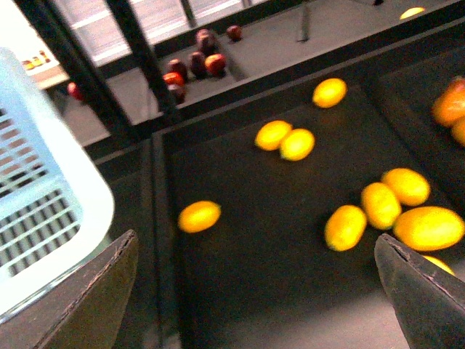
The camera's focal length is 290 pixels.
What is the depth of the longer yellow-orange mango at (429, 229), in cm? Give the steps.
Physical span ≈ 6.9 cm
Edge pixels: (429, 206), (429, 251)
Span in the image = 251 - 206 = 45 px
Depth = focal length · physical span / span in the image = 290 · 6.9 / 45 = 44.5 cm
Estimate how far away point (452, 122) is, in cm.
58.3
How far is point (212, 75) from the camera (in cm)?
113.0
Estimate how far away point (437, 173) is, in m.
0.534
